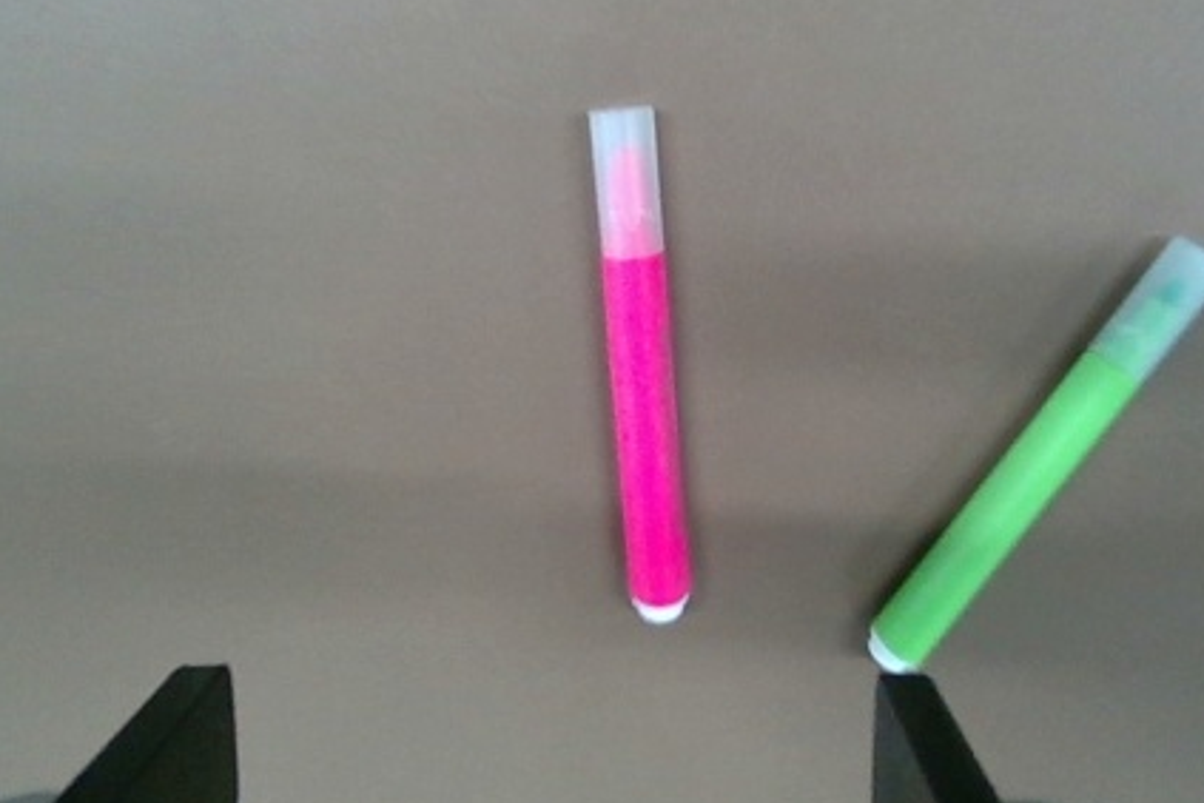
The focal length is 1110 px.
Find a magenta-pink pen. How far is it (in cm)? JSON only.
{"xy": [636, 274], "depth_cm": 26.9}
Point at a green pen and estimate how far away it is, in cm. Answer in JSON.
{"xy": [1179, 283], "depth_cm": 26.5}
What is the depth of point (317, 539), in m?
0.30
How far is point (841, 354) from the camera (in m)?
0.28
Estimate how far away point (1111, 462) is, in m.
0.28
